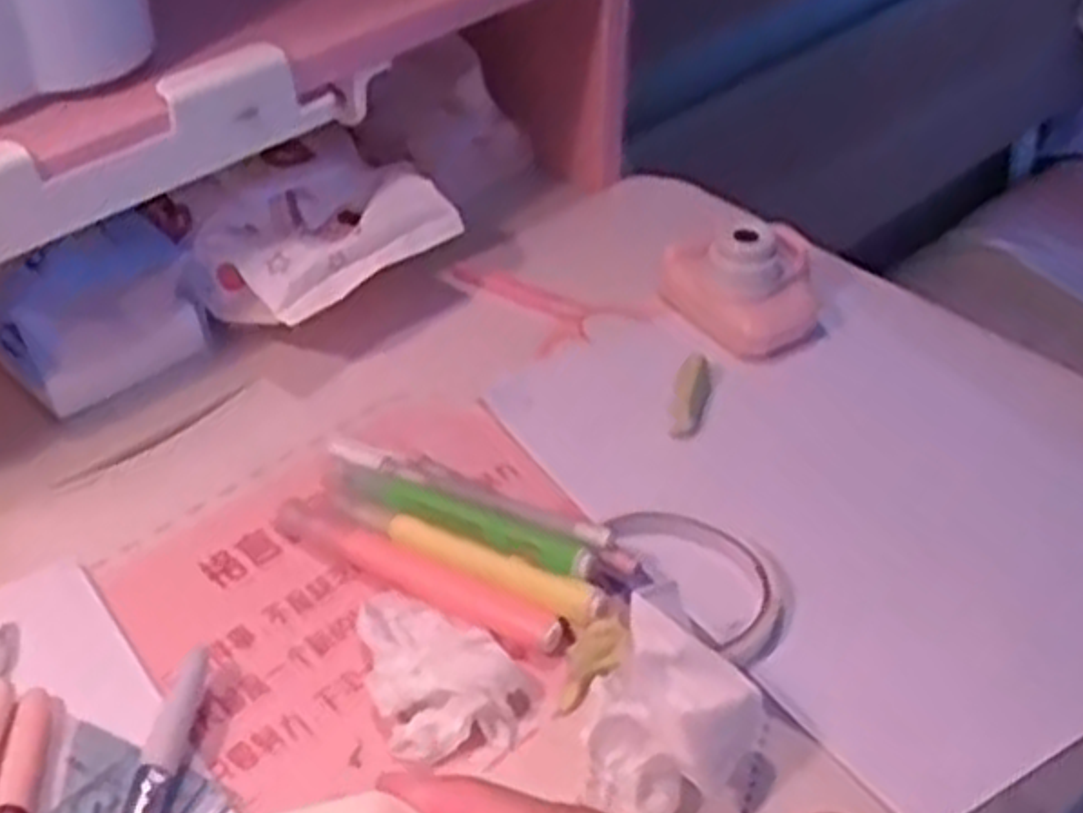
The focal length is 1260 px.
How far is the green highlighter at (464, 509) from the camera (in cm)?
52.6
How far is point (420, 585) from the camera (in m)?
0.502
